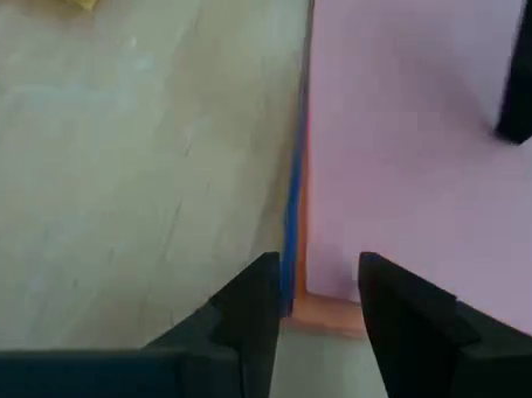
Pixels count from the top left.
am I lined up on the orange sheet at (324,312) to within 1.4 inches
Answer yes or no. yes
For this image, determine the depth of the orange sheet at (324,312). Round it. 5 inches
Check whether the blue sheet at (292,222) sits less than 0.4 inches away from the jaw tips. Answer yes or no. no
